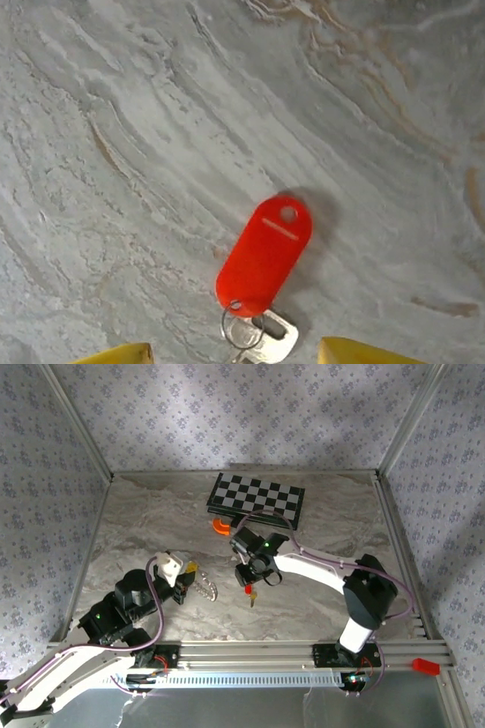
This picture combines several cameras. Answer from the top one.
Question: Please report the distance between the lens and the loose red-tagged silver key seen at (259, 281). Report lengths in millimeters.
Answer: 164 millimeters

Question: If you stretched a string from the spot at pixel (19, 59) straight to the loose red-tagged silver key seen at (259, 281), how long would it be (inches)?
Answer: 4.8 inches

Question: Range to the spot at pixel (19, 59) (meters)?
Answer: 0.166 meters

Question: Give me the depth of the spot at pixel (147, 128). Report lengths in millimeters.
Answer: 164 millimeters

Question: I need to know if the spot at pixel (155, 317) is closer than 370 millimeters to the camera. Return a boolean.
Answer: True

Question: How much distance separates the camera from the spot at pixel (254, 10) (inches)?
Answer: 6.0 inches

